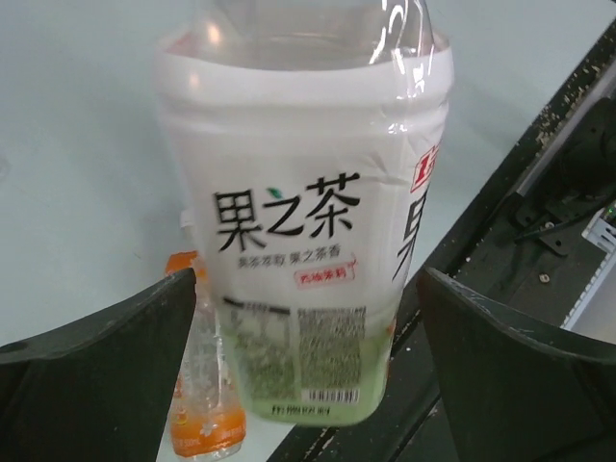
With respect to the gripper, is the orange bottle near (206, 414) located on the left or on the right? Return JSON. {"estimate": "left"}
